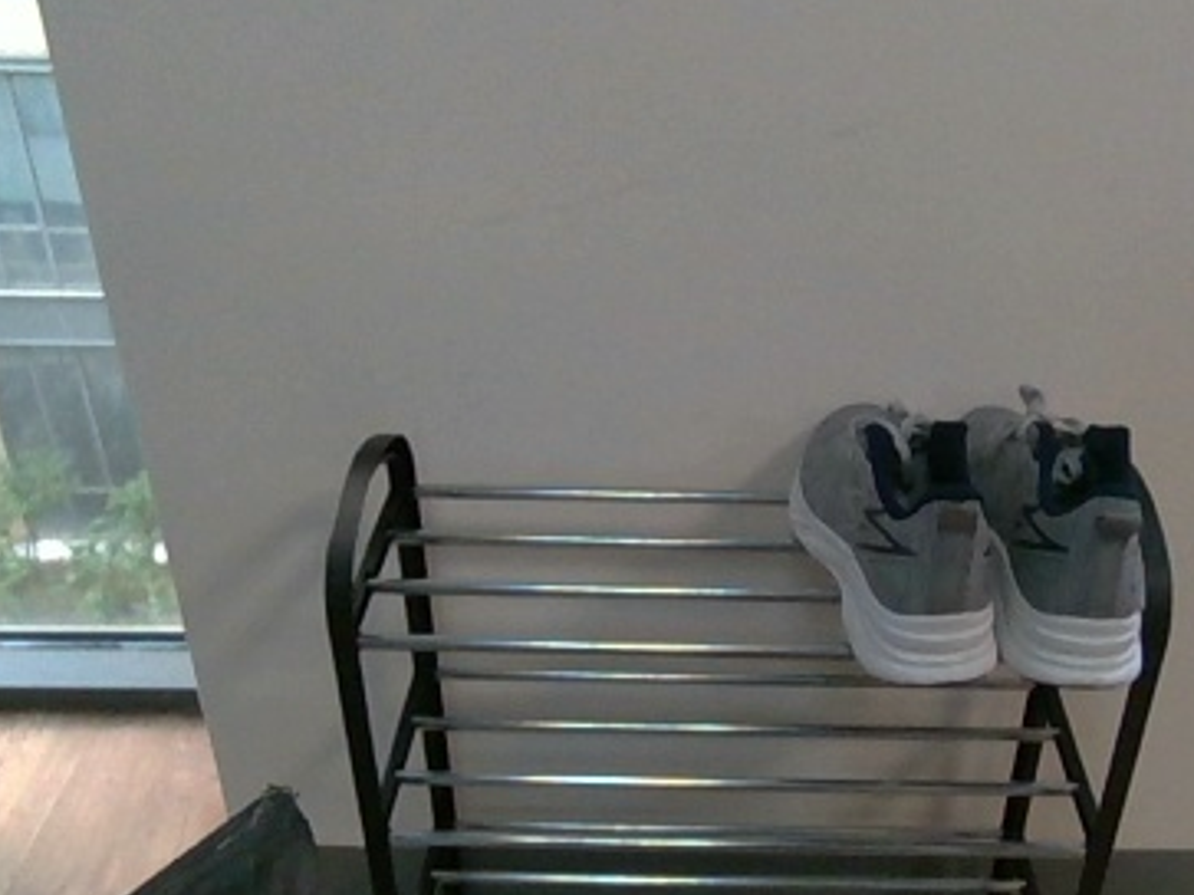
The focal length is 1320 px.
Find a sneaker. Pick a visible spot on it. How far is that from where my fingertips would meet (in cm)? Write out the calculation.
Where the fingertips would meet: at (835, 835), depth ≈ 10.2 cm
Sneaker: at (886, 508), depth ≈ 69.1 cm
Forward = object depth − fingertip depth = 69.1 − 10.2 = 58.9 cm
Right of the fingertips ≈ 7.8 cm
Down from the fingertips ≈ -4.7 cm
Distance = √(forward² + right² + down²) = √(58.9² + 7.8² + (-4.7)²) = 59.6 cm
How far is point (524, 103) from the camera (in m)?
0.699
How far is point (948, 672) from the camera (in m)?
0.714
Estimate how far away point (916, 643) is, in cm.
70.4
